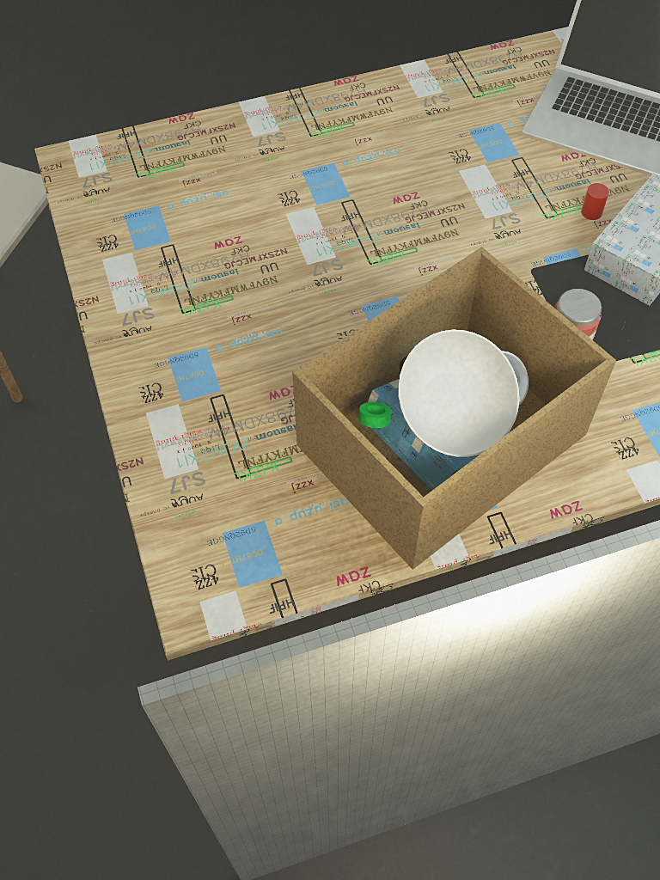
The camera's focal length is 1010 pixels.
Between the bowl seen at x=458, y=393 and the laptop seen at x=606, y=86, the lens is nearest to the bowl.
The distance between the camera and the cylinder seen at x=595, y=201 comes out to 1.95 metres.
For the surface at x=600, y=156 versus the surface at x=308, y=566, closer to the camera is the surface at x=308, y=566.
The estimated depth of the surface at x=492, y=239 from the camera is 1.97 metres.
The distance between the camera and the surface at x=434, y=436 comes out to 1.56 metres.
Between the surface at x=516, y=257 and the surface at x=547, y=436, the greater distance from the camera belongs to the surface at x=516, y=257.
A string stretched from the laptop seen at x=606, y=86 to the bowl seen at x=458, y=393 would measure 0.99 metres.
